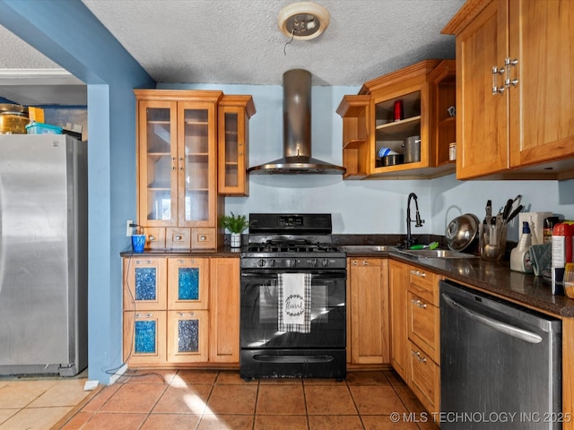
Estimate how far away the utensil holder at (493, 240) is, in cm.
175.6
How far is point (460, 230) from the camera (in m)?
2.18
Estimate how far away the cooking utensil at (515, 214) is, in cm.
174.3
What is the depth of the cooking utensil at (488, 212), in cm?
185.0
